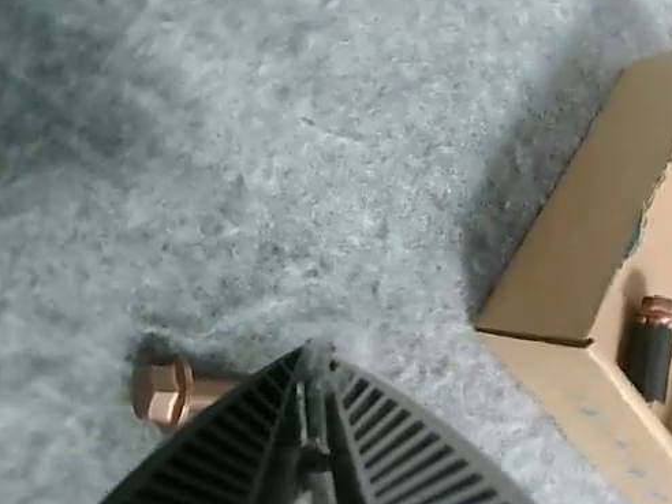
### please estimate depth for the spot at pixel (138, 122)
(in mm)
165 mm.

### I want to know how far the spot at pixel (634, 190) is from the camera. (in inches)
8.4 in.

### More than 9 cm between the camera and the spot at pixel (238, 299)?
Yes.

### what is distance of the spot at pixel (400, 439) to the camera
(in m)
0.100 m.

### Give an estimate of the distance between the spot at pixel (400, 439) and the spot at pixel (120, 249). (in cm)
9.6 cm.

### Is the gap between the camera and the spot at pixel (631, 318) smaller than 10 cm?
No.

